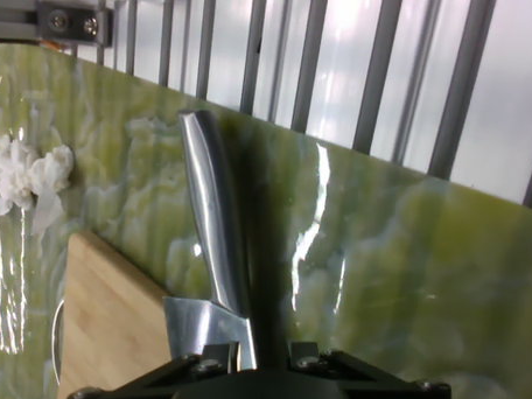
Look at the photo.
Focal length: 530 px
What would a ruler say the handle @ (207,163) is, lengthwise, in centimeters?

Approximately 11.3 cm

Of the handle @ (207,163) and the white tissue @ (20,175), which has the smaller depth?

The handle

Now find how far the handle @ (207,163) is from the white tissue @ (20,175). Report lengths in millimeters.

Approximately 276 mm

